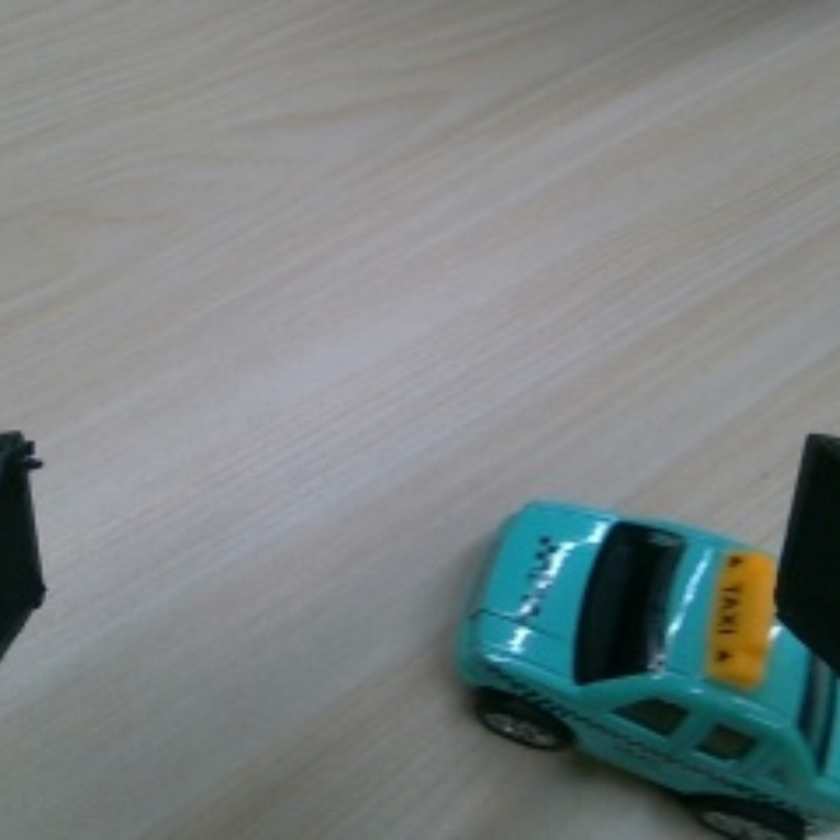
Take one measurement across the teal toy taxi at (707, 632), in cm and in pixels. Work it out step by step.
Physical size ≈ 4.2 cm
Endpoints: (642, 779), (746, 546)
Size in pixels = √((746 - 642)² + (779 - 546)²) = 255 px
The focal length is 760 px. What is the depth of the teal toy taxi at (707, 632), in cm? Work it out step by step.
Depth = focal length × physical size / size in pixels = 760 × 4.2 / 255 = 12.5 cm
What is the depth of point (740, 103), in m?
0.237
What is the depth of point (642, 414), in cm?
17.2
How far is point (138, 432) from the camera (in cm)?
16.7
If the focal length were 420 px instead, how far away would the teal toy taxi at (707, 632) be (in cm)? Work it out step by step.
Depth = focal length × physical size / size in pixels = 420 × 4.2 / 255 = 6.9 cm
